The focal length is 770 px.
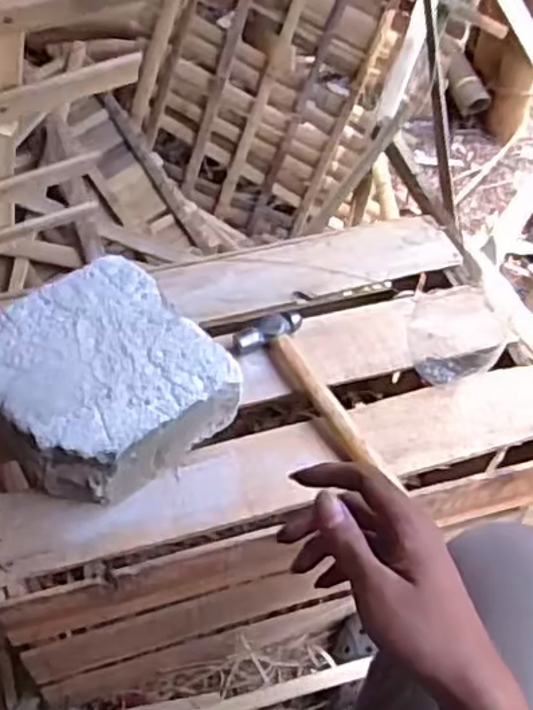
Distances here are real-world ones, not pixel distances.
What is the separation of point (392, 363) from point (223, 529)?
268 millimetres

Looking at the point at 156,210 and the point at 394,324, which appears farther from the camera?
the point at 156,210

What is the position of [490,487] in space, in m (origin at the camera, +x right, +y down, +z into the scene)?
(0.225, 0.136, 0.767)

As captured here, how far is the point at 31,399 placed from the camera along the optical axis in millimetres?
651

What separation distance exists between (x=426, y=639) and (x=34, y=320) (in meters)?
0.472

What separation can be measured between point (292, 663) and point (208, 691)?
11.0 cm

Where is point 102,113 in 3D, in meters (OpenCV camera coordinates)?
(-0.263, -0.378, 1.268)

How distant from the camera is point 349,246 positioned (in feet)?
3.061

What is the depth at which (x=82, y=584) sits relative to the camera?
65.4cm

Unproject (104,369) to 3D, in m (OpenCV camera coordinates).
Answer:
(-0.144, 0.015, 0.677)

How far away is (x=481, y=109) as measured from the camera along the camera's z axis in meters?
1.538

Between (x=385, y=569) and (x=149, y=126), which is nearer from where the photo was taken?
(x=385, y=569)

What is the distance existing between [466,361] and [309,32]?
28.66 inches

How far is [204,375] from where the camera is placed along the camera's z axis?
687 mm

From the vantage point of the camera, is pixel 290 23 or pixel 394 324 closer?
pixel 394 324

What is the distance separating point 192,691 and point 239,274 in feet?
1.610

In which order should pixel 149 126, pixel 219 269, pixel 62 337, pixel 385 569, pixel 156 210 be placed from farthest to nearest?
pixel 149 126
pixel 156 210
pixel 219 269
pixel 62 337
pixel 385 569

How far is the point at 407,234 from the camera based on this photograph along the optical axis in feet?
3.128

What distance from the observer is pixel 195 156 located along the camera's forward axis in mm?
1405

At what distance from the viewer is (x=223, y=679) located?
0.894 m

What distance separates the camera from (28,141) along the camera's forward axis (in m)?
1.225

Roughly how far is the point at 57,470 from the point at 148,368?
0.120 m

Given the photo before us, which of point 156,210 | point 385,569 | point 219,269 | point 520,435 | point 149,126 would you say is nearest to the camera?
point 385,569
